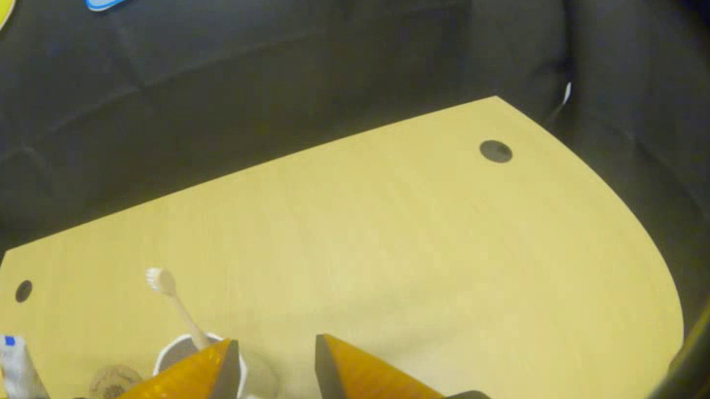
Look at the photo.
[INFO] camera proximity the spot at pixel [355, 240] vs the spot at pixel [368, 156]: The spot at pixel [355, 240].
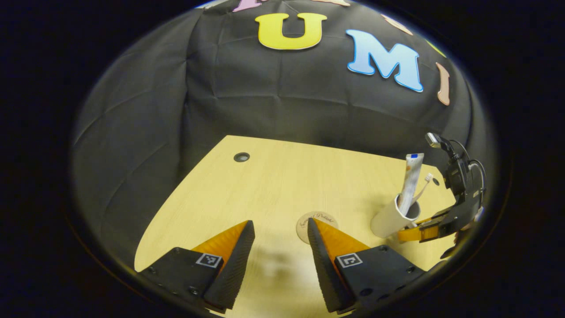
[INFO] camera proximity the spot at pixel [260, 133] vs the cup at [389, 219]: The cup at [389, 219].
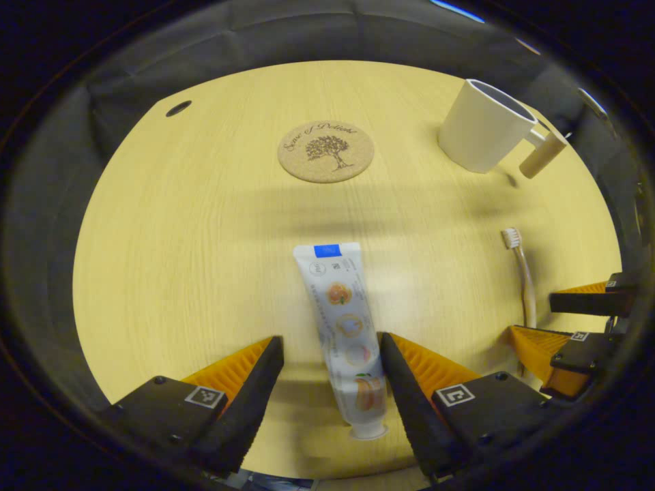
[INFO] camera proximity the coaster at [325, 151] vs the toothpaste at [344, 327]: The toothpaste.
